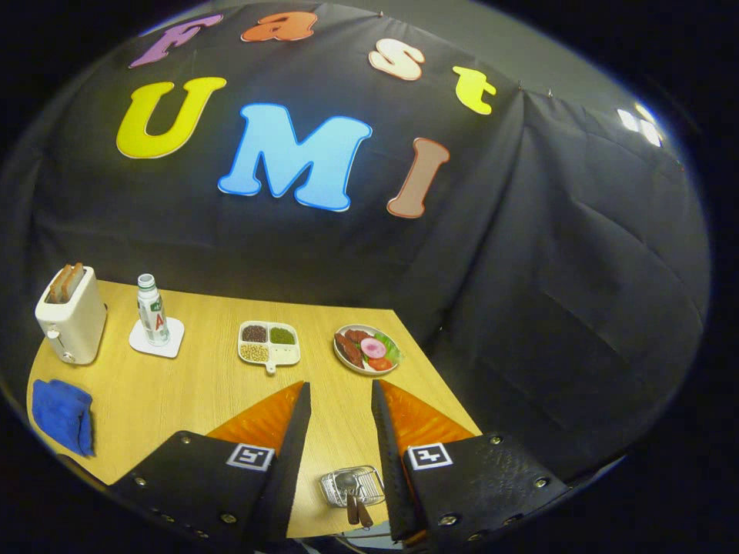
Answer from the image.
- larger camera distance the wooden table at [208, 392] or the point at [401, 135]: point at [401, 135]
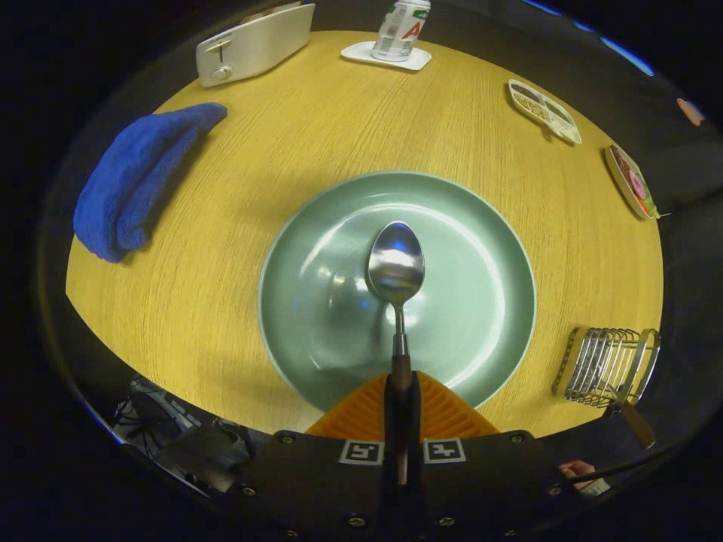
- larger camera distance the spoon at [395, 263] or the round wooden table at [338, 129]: round wooden table
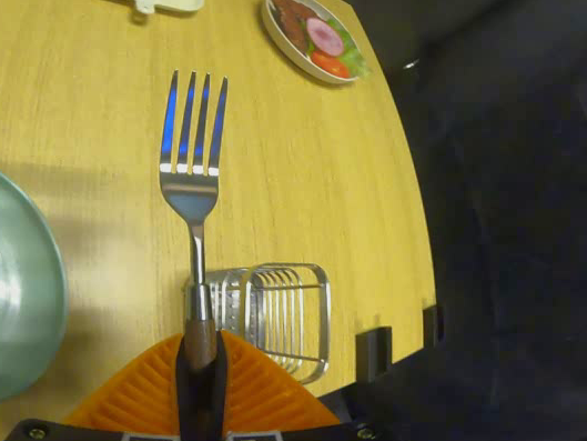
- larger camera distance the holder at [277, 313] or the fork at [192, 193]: holder
